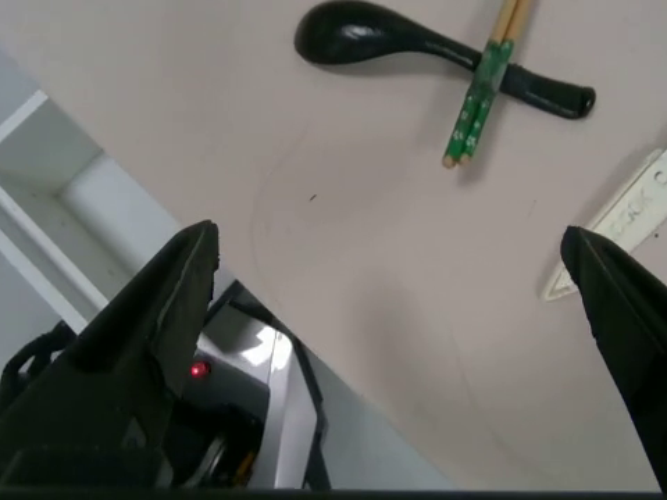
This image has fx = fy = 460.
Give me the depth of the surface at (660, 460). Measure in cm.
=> 8.0cm
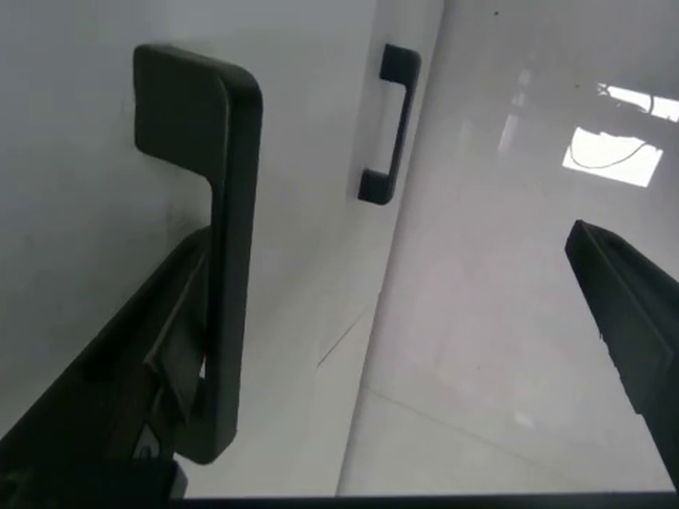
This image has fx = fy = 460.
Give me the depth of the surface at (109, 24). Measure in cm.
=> 11.2cm
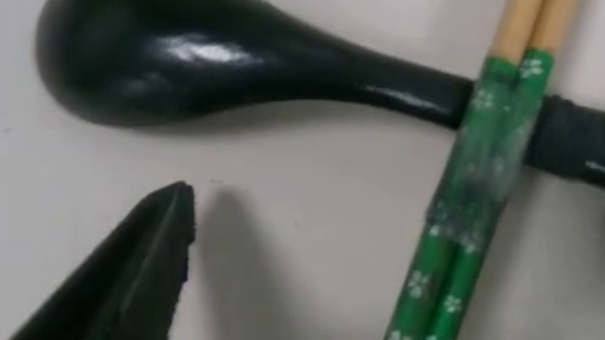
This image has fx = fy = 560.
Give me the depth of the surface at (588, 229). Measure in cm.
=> 12.4cm
